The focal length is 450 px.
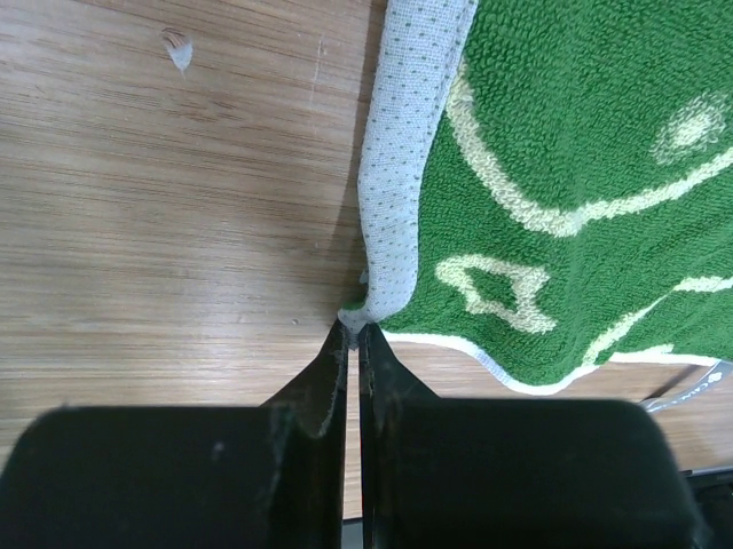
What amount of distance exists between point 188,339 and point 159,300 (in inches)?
0.74

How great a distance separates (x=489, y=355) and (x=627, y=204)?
72mm

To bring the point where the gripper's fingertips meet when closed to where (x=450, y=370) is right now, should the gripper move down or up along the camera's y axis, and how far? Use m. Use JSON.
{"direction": "down", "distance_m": 0.021}

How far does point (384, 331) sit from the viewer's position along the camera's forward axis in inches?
5.92

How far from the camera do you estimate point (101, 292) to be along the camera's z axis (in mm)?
117

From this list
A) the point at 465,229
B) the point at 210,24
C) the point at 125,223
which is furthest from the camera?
the point at 465,229

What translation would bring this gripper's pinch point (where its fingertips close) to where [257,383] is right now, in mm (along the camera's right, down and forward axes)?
(-36, 20, 12)

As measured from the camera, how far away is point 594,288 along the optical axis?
0.163m

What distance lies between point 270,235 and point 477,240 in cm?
6.0

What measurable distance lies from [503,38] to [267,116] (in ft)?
0.172

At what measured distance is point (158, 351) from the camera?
13.8cm

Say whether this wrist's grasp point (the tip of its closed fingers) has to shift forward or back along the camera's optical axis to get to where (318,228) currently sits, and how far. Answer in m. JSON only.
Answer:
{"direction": "back", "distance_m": 0.030}

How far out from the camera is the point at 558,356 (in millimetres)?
173

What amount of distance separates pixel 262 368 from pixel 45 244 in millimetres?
76

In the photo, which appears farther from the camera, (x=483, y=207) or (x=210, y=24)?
(x=483, y=207)

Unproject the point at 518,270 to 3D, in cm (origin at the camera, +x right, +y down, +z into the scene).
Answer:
(4.8, -0.2, 14.3)

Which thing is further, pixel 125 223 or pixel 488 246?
pixel 488 246

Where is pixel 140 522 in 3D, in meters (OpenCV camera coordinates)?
(-0.015, 0.016, 0.029)

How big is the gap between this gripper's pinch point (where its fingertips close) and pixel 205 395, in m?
0.060

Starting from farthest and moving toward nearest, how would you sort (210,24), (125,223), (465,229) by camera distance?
(465,229) > (125,223) > (210,24)

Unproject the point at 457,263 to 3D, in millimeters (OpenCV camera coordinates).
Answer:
(28, -4, 139)

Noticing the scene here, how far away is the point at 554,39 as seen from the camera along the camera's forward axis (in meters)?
0.096

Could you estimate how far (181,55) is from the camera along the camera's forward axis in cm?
8.4

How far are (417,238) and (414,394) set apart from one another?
5.1 centimetres

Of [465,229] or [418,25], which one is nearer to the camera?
[418,25]

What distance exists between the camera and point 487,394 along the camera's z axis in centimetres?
20.9

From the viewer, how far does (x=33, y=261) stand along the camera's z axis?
10.7 centimetres
